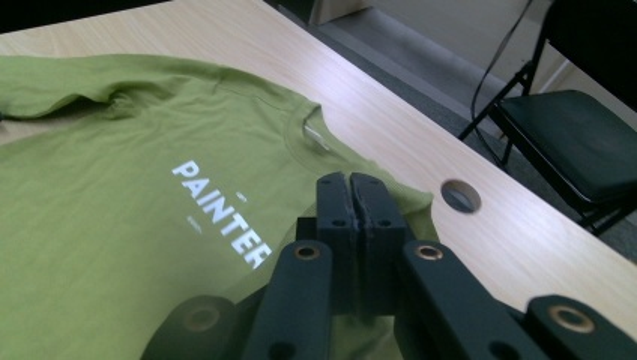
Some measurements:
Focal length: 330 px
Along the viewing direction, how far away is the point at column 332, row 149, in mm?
Its depth is about 377 mm.
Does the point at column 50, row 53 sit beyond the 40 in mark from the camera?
no
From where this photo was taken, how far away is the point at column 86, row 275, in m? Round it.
0.26 m.
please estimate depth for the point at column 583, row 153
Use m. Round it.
It's 0.84 m away.
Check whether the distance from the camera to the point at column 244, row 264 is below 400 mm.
yes
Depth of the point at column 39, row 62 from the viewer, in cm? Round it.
I'd estimate 40 cm.
